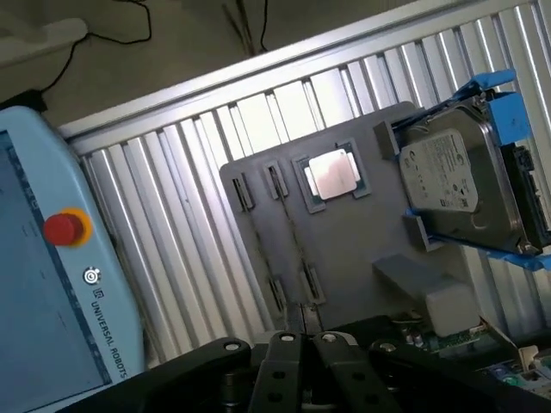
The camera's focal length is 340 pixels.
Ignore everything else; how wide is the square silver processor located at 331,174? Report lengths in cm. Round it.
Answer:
About 5 cm.
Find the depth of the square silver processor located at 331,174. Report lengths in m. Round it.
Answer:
That's 0.33 m.
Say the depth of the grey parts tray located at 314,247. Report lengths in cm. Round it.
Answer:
35 cm, roughly.
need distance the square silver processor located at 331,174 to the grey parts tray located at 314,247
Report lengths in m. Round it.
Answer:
My estimate is 0.08 m.
